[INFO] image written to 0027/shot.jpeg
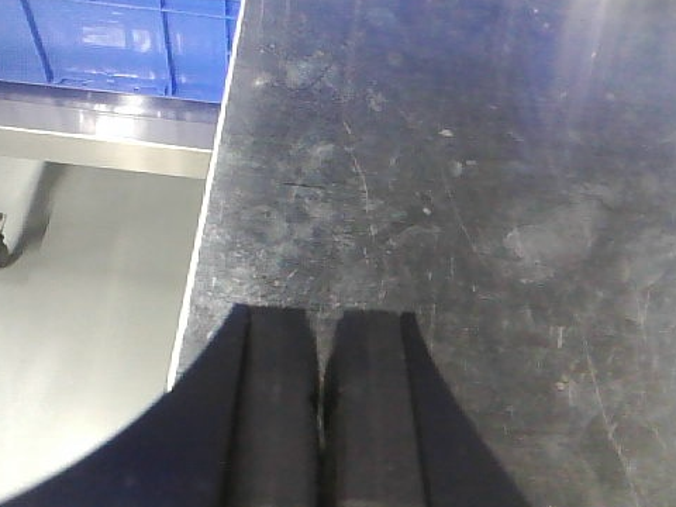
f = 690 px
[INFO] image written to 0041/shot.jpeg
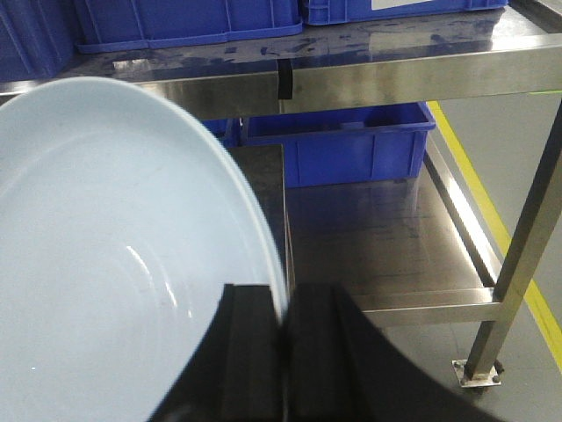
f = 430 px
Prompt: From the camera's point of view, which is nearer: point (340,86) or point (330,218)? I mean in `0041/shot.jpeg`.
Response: Point (340,86).

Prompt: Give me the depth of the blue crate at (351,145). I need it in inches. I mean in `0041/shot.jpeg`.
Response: ~43.5 inches.

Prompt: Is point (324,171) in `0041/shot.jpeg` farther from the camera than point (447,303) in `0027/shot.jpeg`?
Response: Yes.

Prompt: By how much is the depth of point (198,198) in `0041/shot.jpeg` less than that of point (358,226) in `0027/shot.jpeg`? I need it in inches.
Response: 4.4 inches.

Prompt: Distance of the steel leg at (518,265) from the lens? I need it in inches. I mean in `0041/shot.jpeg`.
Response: ~30.6 inches.

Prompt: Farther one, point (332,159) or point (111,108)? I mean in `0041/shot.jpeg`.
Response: Point (332,159).

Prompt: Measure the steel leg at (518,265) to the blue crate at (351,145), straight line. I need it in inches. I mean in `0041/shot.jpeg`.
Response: ~18.7 inches.

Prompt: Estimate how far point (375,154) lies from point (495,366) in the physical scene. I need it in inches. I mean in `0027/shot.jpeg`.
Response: ~3.8 inches.

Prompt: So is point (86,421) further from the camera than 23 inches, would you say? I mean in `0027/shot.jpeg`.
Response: Yes.

